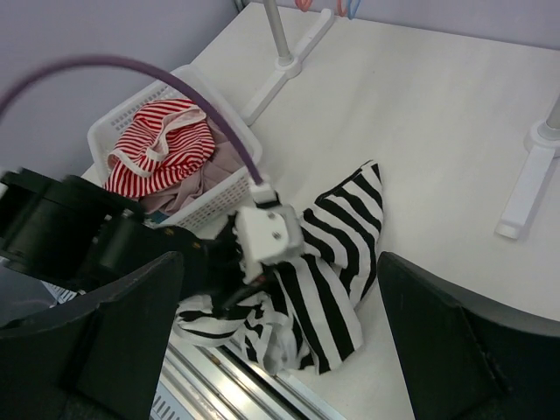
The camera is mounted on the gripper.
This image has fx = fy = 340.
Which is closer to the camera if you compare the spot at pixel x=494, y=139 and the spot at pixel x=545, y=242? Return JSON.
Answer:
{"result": "spot at pixel x=545, y=242"}
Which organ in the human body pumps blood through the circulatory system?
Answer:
The heart.
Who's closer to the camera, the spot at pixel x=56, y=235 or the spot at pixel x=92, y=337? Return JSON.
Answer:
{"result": "spot at pixel x=92, y=337"}
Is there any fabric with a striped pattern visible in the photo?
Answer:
Yes, there is.
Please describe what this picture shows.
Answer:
A black robotic gripper is positioned over a black-and-white striped garment on a white surface, beside a white basket containing red-and-white striped and other fabrics.
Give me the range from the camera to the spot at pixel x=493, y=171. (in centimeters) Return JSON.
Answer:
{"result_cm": 52.4}
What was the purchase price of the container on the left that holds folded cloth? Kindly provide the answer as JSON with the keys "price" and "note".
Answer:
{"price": null, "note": "The purchase price cannot be determined from the photo."}
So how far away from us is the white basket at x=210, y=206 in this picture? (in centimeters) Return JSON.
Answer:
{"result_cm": 55.9}
